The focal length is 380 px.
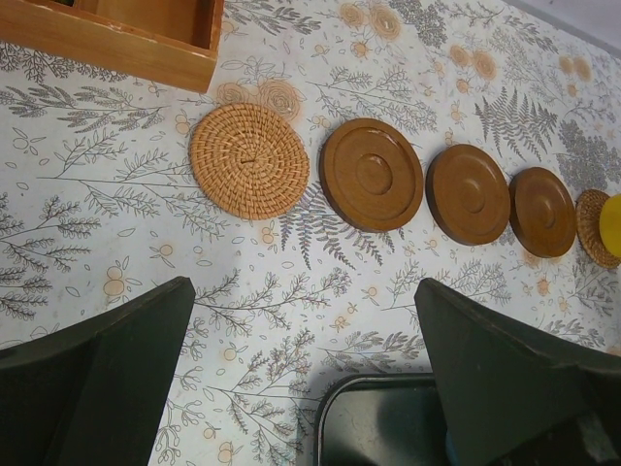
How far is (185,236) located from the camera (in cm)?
28.1

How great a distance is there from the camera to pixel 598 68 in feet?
1.896

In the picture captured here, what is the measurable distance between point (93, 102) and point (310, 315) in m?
0.229

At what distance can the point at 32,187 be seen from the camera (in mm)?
246

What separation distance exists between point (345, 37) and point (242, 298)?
279 millimetres

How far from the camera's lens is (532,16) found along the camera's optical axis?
529mm

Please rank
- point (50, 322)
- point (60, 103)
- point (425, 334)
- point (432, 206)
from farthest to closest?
point (432, 206), point (60, 103), point (50, 322), point (425, 334)

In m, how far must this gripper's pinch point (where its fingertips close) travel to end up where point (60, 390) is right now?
0.090

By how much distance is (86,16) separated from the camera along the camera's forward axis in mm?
233

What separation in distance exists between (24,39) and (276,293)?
247mm

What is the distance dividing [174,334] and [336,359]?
205 mm

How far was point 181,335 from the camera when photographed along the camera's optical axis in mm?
139

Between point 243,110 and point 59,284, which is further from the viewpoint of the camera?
point 243,110

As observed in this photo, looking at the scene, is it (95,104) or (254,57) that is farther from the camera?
(254,57)

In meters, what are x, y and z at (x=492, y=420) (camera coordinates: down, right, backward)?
(0.044, 0.043, -0.090)

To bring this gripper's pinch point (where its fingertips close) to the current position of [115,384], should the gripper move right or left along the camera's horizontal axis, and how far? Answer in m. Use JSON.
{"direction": "left", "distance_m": 0.045}

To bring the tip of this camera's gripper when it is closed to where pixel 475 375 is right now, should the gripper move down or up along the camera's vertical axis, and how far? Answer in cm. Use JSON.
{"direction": "down", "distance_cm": 1.7}

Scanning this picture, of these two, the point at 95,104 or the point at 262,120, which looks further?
the point at 262,120

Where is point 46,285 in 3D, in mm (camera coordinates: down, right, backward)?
(30, -171, -239)

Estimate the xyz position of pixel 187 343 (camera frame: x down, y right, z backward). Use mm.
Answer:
(75, -89, -268)

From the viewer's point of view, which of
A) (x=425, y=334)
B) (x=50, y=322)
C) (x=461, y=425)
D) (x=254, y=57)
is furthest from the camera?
(x=254, y=57)

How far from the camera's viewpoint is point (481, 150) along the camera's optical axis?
41.3 cm

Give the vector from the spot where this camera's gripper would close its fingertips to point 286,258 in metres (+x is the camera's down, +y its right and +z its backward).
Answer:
(-0.002, -0.018, -0.162)

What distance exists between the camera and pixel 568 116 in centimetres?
51.9

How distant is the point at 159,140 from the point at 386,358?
0.260m

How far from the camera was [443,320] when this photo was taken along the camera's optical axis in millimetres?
121

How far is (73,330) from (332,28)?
0.374 metres
